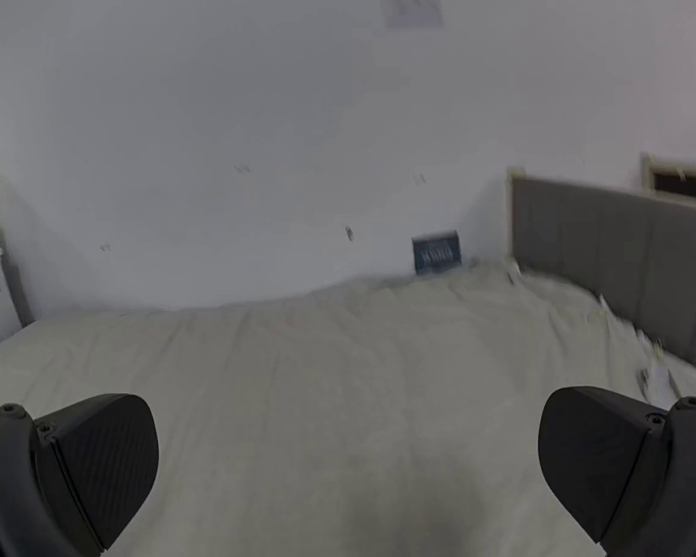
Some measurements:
Can you tell me whether point <158, 192> or point <240, 502> is closer to the camera?
Closer: point <240, 502>
Give me the difference in range between point <603, 39> and point <436, 426>, the first being farther.
by 44.2 centimetres
the depth at point <621, 162>?
Maybe 115.9 centimetres.
what depth is point <256, 194> at
It's roughly 113.0 centimetres from the lens.
